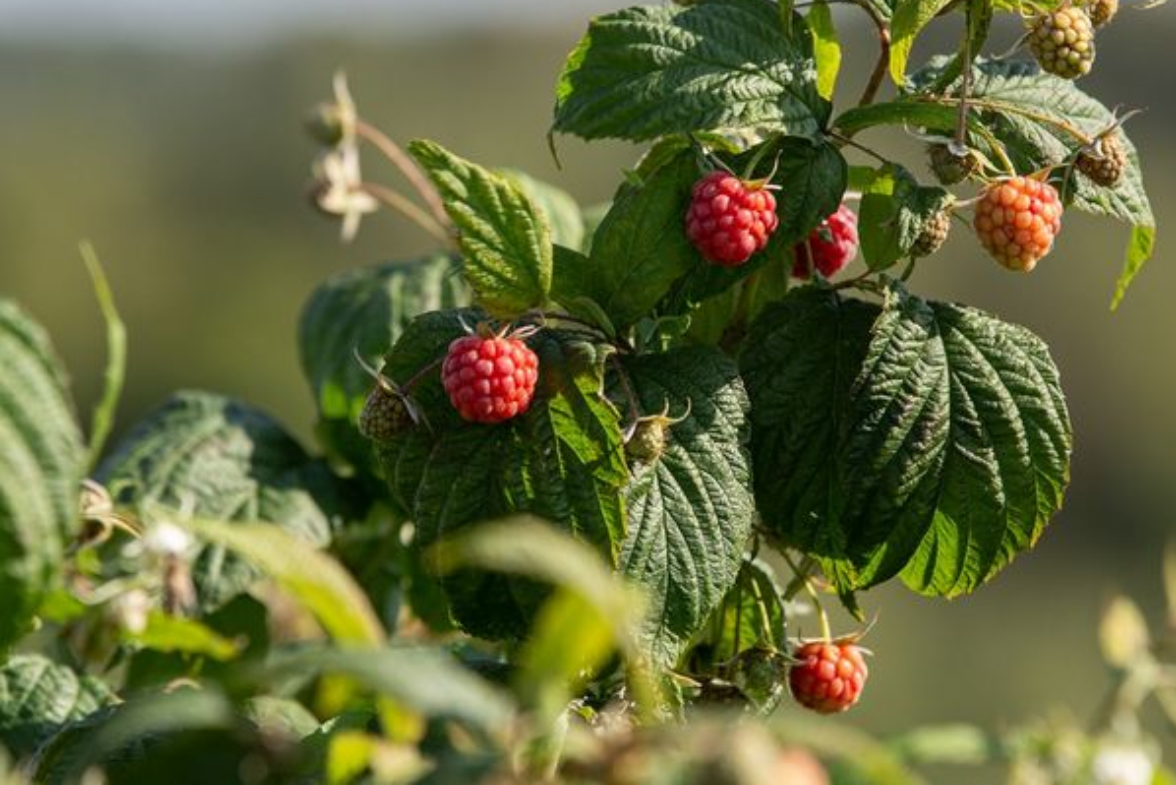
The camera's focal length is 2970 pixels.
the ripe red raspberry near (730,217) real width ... 0.018 m
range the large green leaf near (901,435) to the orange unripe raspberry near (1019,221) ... 0.050 m
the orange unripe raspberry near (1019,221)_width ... 0.019 m
